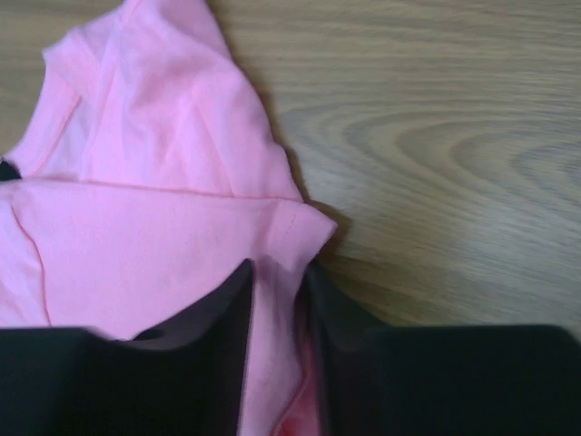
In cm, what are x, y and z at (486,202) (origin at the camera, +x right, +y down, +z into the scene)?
(7.1, -0.7, 13.0)

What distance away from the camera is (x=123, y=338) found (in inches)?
7.35

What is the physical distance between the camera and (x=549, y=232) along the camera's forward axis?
12.4 centimetres

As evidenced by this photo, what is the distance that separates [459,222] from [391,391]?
115mm

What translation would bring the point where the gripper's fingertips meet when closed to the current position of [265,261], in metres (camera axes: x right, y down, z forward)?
(-0.006, -0.002, 0.002)

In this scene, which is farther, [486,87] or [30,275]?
[30,275]

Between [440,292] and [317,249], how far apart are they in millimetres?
51

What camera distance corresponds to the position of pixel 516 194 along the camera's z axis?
127mm

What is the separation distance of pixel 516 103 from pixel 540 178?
1.08 inches

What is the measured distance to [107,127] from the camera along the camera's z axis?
17.9 centimetres

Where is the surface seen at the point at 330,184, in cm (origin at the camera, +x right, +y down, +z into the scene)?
(1.6, -1.5, 15.0)

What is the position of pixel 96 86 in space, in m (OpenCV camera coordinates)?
(-0.098, -0.067, 0.178)

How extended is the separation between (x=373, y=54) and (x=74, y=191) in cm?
16.5

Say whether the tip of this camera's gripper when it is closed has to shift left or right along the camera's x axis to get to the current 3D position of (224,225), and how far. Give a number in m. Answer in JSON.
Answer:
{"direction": "left", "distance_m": 0.025}

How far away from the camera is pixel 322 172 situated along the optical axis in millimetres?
151

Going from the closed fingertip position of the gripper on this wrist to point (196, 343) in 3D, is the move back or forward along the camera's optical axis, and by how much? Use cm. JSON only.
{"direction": "back", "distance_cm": 8.2}

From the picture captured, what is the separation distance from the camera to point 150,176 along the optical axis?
0.17 meters

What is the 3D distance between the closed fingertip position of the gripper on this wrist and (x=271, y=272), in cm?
0.4

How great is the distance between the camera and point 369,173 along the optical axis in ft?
0.47

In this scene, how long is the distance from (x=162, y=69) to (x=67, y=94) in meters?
0.07

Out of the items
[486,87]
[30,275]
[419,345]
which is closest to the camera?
[419,345]

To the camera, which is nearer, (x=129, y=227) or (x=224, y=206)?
(x=224, y=206)

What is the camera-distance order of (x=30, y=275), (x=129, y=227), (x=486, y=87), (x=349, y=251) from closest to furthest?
(x=486, y=87) → (x=349, y=251) → (x=129, y=227) → (x=30, y=275)

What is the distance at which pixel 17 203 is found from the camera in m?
0.20

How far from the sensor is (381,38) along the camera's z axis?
0.451 ft

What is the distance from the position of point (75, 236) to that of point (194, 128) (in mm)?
98

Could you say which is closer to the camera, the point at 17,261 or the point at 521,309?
the point at 521,309
